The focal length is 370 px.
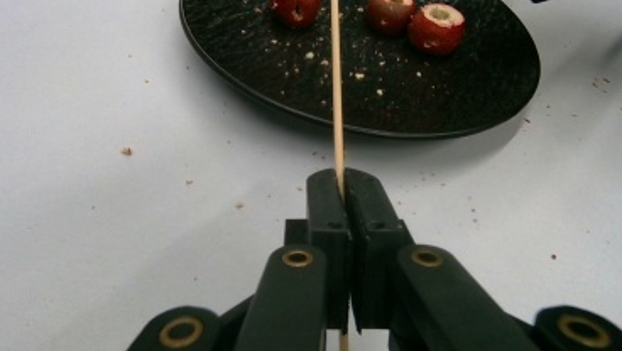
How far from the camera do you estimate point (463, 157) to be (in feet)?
0.610

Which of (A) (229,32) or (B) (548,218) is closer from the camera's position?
(B) (548,218)

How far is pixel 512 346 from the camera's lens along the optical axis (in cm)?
4.9

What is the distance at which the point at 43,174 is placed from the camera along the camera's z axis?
5.72 inches

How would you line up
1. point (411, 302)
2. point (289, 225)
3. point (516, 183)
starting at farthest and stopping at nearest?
point (516, 183) > point (289, 225) > point (411, 302)

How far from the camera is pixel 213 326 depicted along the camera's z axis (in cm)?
5.8

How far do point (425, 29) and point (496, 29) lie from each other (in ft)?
0.193

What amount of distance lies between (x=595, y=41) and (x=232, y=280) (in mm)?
321

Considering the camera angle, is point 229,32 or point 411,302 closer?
point 411,302

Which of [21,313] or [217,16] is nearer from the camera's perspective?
[21,313]

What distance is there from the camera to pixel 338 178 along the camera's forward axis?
103mm

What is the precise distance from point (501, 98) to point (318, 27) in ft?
0.364

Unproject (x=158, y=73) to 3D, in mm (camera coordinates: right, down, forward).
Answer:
(-81, -54, 191)

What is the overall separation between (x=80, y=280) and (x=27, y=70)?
12.3 cm

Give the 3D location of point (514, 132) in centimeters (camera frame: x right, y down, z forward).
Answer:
(11.2, -2.4, 20.4)

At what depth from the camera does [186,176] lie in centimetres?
15.5

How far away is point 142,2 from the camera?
22.9cm

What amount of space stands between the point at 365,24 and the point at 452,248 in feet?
0.501

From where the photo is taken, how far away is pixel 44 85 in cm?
17.5

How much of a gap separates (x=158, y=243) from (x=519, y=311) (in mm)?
139

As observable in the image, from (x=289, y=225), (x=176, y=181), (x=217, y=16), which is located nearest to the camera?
(x=289, y=225)

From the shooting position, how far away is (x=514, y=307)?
0.459 feet

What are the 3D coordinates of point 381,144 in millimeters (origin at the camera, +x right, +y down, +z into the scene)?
(35, -15, 183)
